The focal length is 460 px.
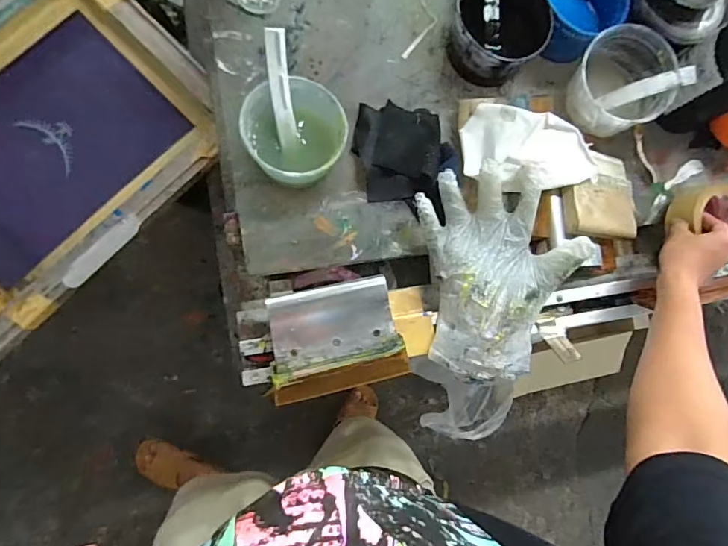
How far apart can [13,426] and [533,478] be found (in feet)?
4.99

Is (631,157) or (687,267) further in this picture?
(631,157)

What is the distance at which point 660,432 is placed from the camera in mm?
379

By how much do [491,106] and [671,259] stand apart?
0.30 meters

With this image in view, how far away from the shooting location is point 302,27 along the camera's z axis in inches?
25.47

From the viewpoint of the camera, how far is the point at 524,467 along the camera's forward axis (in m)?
1.43

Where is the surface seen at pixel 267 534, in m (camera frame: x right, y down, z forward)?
(-0.077, 0.210, 0.366)

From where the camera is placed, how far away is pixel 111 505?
50.77 inches

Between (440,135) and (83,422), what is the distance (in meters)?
1.26

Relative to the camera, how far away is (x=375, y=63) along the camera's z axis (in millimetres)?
654

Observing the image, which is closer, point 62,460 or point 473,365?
point 473,365

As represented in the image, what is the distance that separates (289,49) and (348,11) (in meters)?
0.10

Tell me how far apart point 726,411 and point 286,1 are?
0.69 metres

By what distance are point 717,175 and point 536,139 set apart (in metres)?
0.40

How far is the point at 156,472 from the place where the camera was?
1.26 m

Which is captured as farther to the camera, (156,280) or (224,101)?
(156,280)

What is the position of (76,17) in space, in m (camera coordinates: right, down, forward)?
(-0.424, -0.377, 0.758)

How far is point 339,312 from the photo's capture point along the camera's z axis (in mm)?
535

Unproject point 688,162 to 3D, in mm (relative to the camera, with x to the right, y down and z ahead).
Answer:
(515, -175, 705)

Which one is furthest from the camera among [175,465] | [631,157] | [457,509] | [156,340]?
[156,340]

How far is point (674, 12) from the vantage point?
2.034 ft

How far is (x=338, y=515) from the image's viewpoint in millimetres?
373

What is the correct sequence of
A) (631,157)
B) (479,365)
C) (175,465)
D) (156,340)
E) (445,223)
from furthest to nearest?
(156,340) → (175,465) → (631,157) → (445,223) → (479,365)
